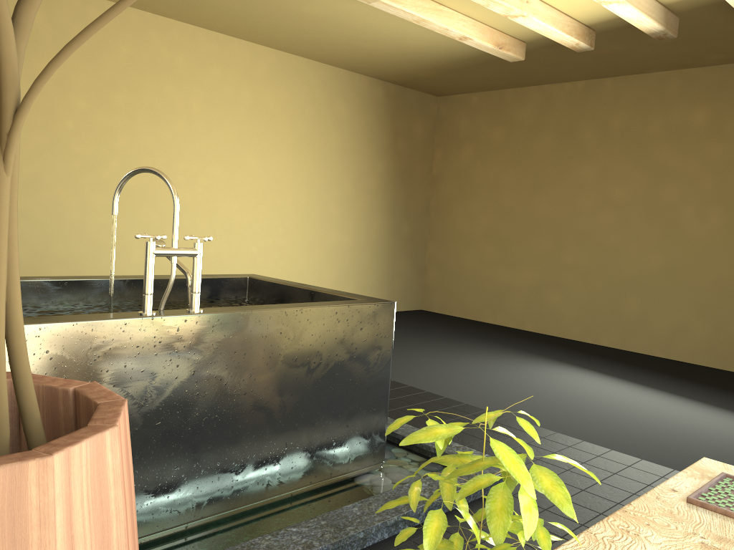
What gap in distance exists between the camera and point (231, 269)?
19.8 feet

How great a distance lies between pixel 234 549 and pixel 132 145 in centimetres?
413

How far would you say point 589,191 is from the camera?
6.44m

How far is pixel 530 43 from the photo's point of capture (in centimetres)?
533

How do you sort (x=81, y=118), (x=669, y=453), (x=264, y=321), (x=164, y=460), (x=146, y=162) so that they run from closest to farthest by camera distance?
1. (x=164, y=460)
2. (x=264, y=321)
3. (x=669, y=453)
4. (x=81, y=118)
5. (x=146, y=162)

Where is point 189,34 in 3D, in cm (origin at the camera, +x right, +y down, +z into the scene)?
(-154, -200, 550)

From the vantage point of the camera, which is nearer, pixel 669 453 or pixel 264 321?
pixel 264 321

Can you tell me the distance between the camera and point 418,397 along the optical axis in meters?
3.98

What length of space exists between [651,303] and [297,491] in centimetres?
467

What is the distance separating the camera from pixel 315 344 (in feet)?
7.90

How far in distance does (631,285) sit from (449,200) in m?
2.42

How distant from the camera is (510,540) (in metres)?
2.24

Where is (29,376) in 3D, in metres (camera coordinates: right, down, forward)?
(-0.19, 0.06, 0.35)

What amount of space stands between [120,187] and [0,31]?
6.25 feet

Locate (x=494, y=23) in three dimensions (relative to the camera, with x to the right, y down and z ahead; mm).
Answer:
(983, -1861, 4882)

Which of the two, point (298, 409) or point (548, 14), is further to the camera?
point (548, 14)

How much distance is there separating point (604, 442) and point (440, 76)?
4517 mm

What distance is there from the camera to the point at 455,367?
4902 millimetres

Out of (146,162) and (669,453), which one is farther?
(146,162)

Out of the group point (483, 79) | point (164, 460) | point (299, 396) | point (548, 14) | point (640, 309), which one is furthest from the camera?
point (483, 79)

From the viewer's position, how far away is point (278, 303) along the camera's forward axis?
3.14 metres

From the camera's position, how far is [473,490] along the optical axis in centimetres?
58

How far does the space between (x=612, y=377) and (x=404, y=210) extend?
341 centimetres
